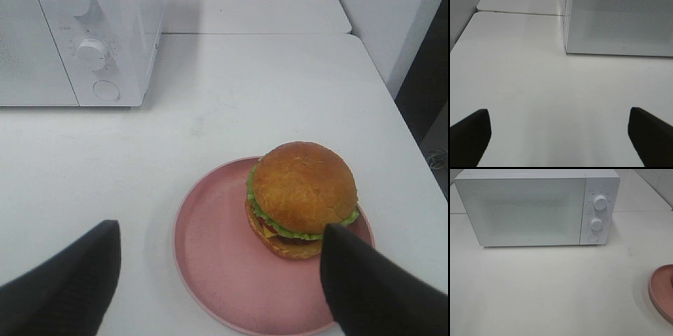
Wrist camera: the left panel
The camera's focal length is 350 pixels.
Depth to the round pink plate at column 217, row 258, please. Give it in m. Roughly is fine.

~0.38 m

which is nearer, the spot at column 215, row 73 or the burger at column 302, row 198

the burger at column 302, row 198

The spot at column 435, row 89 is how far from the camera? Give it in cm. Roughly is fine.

~133 cm

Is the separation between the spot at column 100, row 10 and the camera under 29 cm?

no

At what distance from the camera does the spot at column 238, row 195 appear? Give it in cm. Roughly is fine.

~43 cm

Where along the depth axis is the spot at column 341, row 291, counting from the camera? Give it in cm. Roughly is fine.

~11 cm

